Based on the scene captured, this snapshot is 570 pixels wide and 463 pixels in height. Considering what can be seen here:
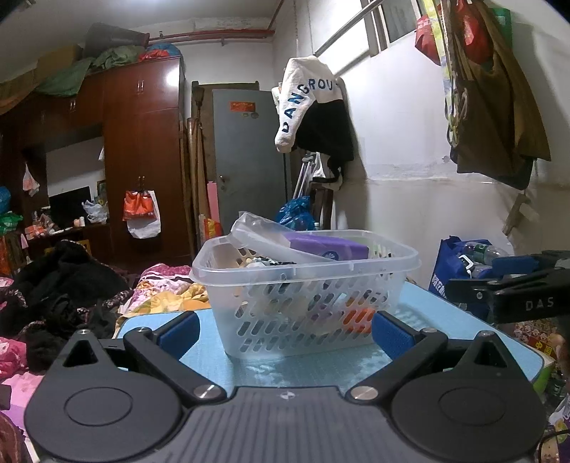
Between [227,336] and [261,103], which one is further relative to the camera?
[261,103]

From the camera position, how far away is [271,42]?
2.465 metres

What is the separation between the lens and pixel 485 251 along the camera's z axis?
62.6 cm

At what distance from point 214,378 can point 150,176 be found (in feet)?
7.625

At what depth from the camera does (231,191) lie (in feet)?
8.721

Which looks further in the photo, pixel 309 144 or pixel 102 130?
pixel 102 130

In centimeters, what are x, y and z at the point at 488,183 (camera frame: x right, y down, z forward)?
(65.6, -22.2, 64.5)

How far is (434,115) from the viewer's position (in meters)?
0.807

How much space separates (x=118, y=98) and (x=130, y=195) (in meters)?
0.981

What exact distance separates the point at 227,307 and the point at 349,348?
172 mm

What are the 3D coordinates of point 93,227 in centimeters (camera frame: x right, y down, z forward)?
(-185.6, -24.7, 207.4)

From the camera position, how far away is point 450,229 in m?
0.849

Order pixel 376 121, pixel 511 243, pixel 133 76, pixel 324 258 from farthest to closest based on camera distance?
pixel 133 76, pixel 376 121, pixel 511 243, pixel 324 258

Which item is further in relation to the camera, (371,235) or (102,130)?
(102,130)

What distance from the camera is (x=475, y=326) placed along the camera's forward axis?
1.116 feet

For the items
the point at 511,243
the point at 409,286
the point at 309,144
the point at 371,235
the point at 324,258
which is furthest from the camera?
the point at 309,144

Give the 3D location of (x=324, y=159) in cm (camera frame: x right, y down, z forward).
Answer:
(23.2, -54.5, 146.2)

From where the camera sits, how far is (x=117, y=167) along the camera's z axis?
200.6 centimetres

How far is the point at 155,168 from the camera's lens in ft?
6.953

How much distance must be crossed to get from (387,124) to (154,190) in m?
1.990

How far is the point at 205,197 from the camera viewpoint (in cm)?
262.8

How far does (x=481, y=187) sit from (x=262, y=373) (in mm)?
857

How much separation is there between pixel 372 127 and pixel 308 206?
2.677 feet
